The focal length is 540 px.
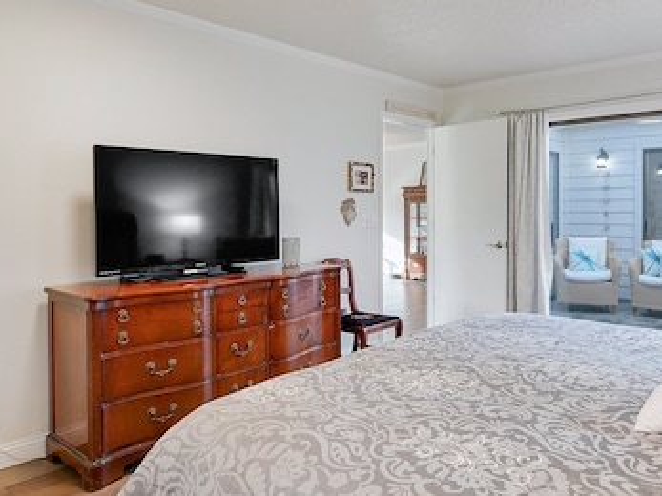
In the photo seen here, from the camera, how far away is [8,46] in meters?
2.76

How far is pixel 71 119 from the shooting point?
2.98 metres

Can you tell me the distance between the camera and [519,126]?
448cm

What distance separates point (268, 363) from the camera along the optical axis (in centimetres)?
332

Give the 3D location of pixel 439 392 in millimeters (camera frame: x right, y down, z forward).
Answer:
(334, 429, 1625)

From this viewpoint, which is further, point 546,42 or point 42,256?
point 546,42

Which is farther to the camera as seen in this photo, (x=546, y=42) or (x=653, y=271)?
(x=653, y=271)

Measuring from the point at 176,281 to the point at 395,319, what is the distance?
68.1 inches

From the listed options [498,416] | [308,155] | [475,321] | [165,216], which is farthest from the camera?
[308,155]

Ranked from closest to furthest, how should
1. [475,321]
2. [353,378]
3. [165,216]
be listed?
[353,378] → [475,321] → [165,216]

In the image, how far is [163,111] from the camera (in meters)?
3.33

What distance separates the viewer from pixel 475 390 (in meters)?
1.64

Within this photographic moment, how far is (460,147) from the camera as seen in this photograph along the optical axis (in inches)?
192

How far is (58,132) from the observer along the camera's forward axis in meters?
2.94

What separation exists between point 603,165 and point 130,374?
13.7 ft

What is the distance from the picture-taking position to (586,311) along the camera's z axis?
16.0 ft

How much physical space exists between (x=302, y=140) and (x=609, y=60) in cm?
250

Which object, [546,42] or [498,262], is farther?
[498,262]

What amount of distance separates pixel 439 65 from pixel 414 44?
634mm

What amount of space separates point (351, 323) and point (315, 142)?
1408 millimetres

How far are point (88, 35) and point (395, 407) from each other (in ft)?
8.76

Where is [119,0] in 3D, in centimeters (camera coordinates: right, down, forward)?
(-119, -141, 308)

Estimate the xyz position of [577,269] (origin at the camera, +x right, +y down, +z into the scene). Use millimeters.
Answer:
(2322, 201, 4865)
